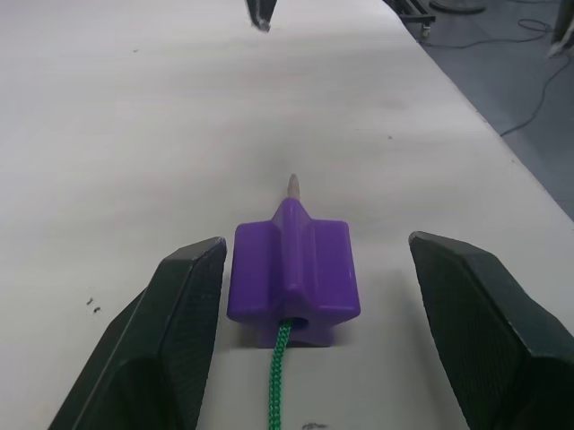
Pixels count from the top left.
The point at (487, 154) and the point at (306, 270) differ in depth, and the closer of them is the point at (306, 270).
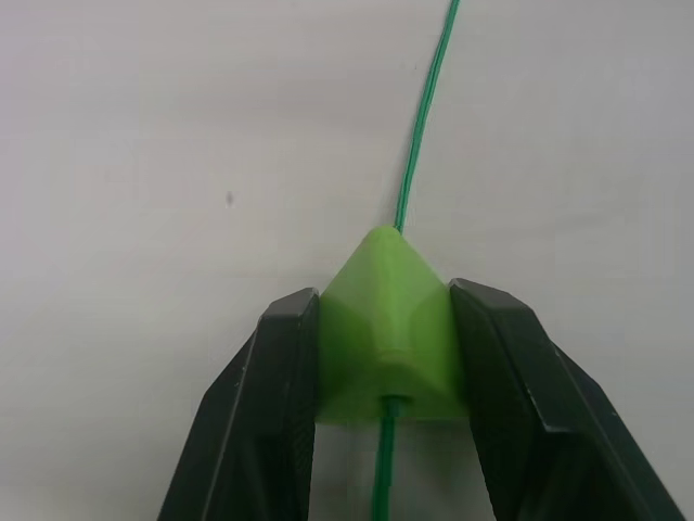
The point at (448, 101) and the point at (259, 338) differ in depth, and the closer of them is the point at (259, 338).
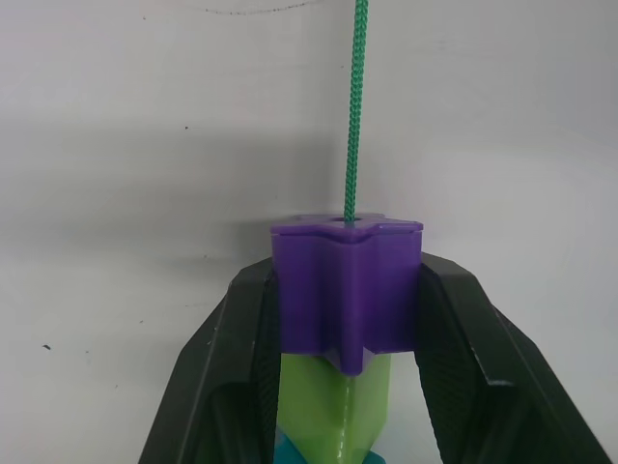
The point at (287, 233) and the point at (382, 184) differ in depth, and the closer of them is the point at (287, 233).
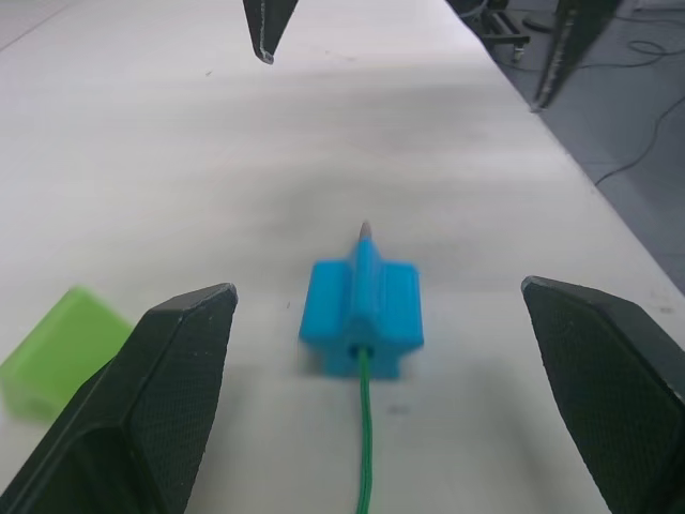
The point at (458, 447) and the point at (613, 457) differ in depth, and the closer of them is the point at (613, 457).
